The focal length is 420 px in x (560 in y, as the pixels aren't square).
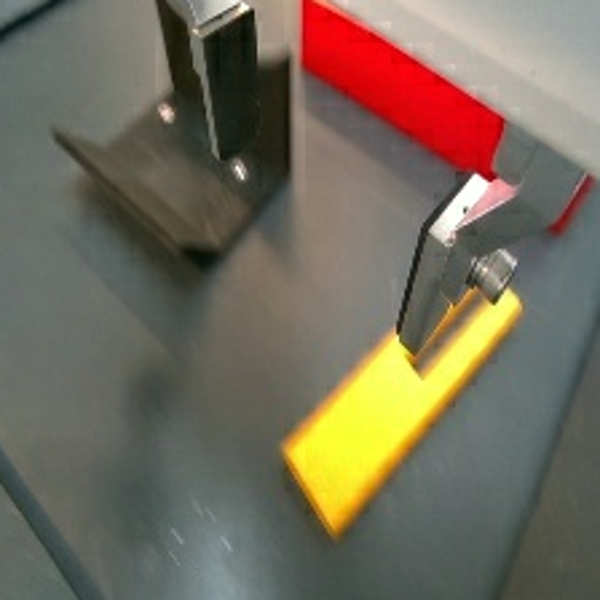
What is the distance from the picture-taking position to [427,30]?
6.8cm

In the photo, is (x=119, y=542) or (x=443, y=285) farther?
(x=119, y=542)

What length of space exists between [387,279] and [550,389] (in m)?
0.10

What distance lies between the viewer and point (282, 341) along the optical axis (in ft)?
0.82

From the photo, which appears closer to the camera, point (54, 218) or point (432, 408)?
point (432, 408)

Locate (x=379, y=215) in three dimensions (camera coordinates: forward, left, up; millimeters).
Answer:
(293, -55, 44)

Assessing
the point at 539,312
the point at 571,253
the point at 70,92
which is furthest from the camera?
the point at 70,92

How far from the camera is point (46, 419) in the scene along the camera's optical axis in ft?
0.75

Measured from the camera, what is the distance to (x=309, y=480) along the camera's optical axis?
20.2 cm

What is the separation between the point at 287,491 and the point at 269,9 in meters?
0.34

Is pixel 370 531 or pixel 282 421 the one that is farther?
pixel 282 421

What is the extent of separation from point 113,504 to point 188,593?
52mm

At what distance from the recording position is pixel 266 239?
283 mm

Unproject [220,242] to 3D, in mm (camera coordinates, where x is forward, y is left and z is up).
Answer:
(273, 52, 28)

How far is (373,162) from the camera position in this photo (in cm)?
31.6

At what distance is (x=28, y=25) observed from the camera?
388 mm

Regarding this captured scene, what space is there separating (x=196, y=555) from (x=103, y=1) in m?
0.40

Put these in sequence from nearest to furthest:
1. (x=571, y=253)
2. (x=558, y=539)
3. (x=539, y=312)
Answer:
(x=558, y=539) < (x=539, y=312) < (x=571, y=253)

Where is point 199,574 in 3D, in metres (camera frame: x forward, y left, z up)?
(0.197, 0.048, -0.098)

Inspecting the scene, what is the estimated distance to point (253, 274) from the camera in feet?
0.89

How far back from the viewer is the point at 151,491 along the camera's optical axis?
21.3 centimetres

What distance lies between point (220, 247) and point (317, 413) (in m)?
0.10

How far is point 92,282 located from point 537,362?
27.7 centimetres
